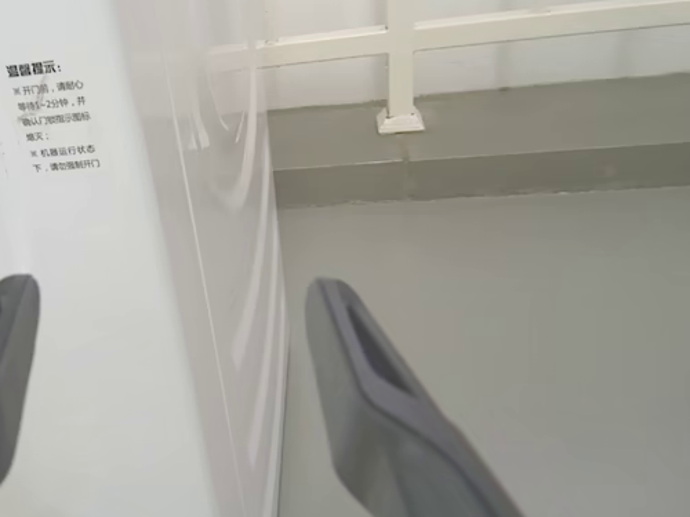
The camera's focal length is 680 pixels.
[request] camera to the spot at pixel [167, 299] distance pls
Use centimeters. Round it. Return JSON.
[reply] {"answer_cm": 29}
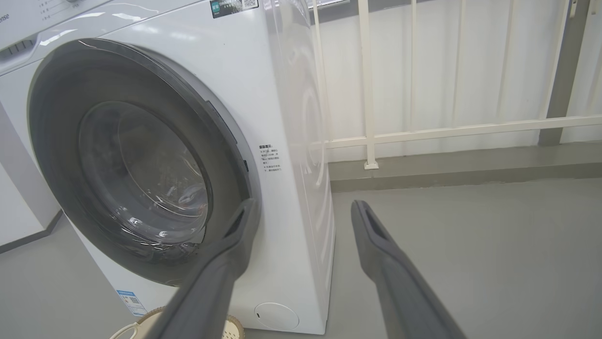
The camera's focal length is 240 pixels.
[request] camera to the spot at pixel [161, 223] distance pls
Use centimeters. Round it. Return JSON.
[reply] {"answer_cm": 54}
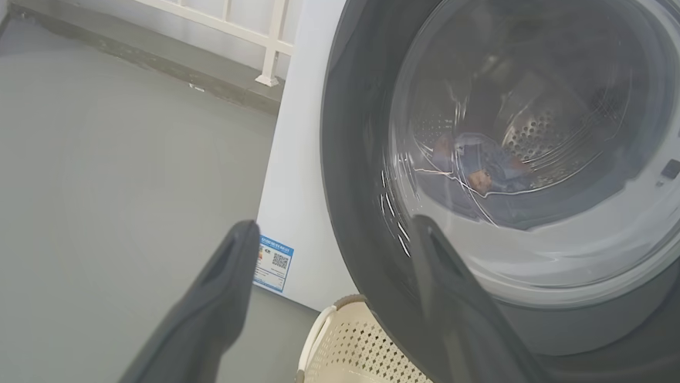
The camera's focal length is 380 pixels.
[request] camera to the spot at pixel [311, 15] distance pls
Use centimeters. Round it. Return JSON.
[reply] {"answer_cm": 44}
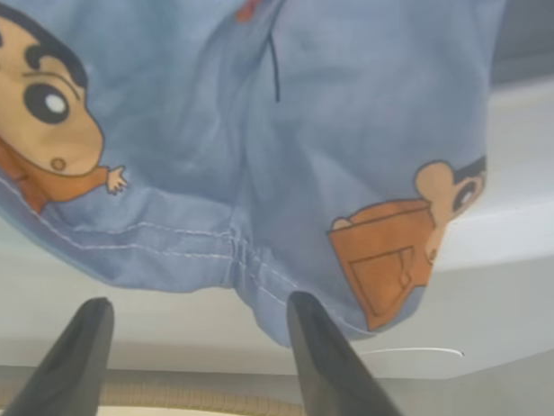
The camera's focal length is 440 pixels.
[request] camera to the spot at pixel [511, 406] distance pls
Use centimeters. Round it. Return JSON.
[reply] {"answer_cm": 45}
